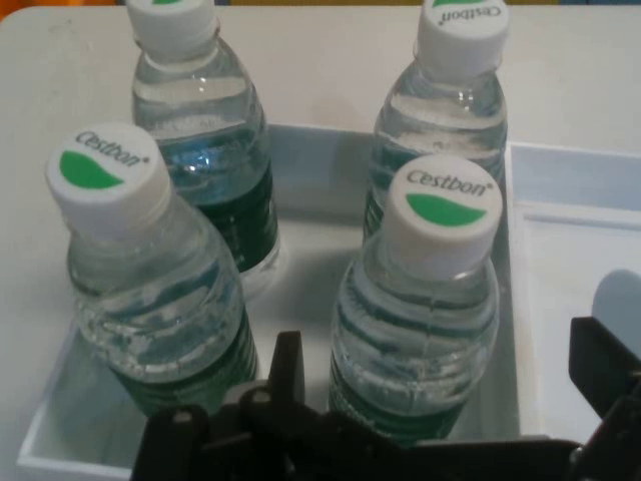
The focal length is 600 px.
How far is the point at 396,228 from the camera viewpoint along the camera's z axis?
0.546ft

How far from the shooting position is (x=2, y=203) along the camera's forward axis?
1.311 ft

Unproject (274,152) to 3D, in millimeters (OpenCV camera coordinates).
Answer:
(-27, -51, 356)

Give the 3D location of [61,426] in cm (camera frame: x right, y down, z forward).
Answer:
(-10.7, 7.7, 25.3)

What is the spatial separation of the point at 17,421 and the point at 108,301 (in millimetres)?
167

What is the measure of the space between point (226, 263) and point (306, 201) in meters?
0.172

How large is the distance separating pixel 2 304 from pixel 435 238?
0.292 metres

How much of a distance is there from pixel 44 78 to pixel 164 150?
0.909ft

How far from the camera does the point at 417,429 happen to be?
231 millimetres

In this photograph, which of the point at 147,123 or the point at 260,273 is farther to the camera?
the point at 260,273

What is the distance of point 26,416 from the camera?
12.42 inches

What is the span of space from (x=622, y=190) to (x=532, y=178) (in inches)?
1.95

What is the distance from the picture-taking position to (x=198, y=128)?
0.837 feet

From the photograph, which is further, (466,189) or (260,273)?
(260,273)

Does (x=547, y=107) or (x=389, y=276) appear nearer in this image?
(x=389, y=276)

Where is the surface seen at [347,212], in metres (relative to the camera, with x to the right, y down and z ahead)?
(0.017, -0.017, 0.390)

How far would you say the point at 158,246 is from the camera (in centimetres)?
18.6

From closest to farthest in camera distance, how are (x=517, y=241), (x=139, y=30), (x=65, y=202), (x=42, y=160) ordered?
(x=65, y=202) < (x=139, y=30) < (x=517, y=241) < (x=42, y=160)

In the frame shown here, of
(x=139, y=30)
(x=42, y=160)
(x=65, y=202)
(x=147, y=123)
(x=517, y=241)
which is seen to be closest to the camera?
(x=65, y=202)

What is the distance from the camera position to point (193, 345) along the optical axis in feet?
0.707

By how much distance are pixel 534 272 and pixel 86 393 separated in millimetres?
211

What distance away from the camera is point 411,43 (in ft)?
1.674

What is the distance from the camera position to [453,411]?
22.6 cm
